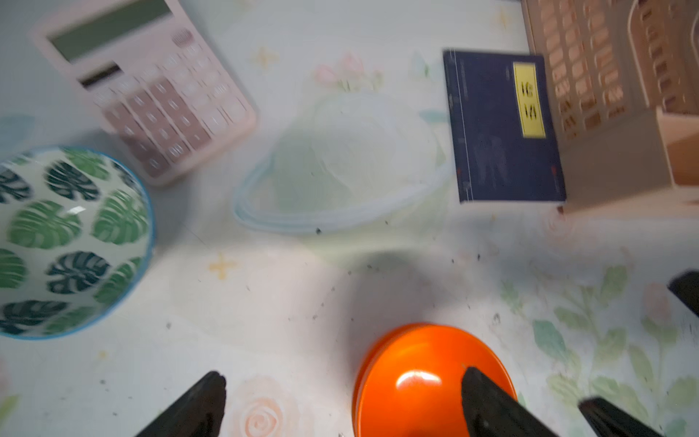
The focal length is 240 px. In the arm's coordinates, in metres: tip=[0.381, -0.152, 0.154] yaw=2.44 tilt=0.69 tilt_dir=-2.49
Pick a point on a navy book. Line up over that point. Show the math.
Navy book: at (506, 146)
Spot straight below the gripper: (315, 322)
Error right in the image ≈ 0.223 m
Error up in the image ≈ 0.183 m
Image right, in the arm's axes = (cos(yaw), sin(yaw)) = (cos(2.44), sin(2.44)) = (-0.764, 0.645)
Image up, in the arm's axes = (-sin(yaw), cos(yaw)) = (-0.645, -0.764)
Move = error right × image right + error up × image up = 0.223 × (-0.764, 0.645) + 0.183 × (-0.645, -0.764) = (-0.288, 0.004) m
Goal = tip + move = (0.381, -0.152) + (-0.288, 0.004) = (0.093, -0.148) m
Length of the move = √((-0.288)² + 0.004²) = 0.288 m
Already lined up (within 0.02 m)? 0.288 ≥ 0.02, so no
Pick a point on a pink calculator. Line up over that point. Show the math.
Pink calculator: at (139, 64)
Spot straight below the gripper: (315, 322)
Error right in the image ≈ -0.162 m
Error up in the image ≈ 0.214 m
Image right, in the arm's axes = (cos(yaw), sin(yaw)) = (cos(2.44), sin(2.44)) = (-0.764, 0.645)
Image up, in the arm's axes = (-sin(yaw), cos(yaw)) = (-0.645, -0.764)
Move = error right × image right + error up × image up = -0.162 × (-0.764, 0.645) + 0.214 × (-0.645, -0.764) = (-0.014, -0.268) m
Goal = tip + move = (0.381, -0.152) + (-0.014, -0.268) = (0.367, -0.420) m
Length of the move = √((-0.014)² + (-0.268)²) = 0.268 m
Already lined up (within 0.02 m)? 0.268 ≥ 0.02, so no
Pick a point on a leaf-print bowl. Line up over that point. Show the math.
Leaf-print bowl: at (76, 211)
Spot straight below the gripper: (315, 322)
Error right in the image ≈ -0.202 m
Error up in the image ≈ 0.091 m
Image right, in the arm's axes = (cos(yaw), sin(yaw)) = (cos(2.44), sin(2.44)) = (-0.764, 0.645)
Image up, in the arm's axes = (-sin(yaw), cos(yaw)) = (-0.645, -0.764)
Move = error right × image right + error up × image up = -0.202 × (-0.764, 0.645) + 0.091 × (-0.645, -0.764) = (0.096, -0.200) m
Goal = tip + move = (0.381, -0.152) + (0.096, -0.200) = (0.477, -0.352) m
Length of the move = √(0.096² + (-0.200)²) = 0.222 m
Already lined up (within 0.02 m)? 0.222 ≥ 0.02, so no
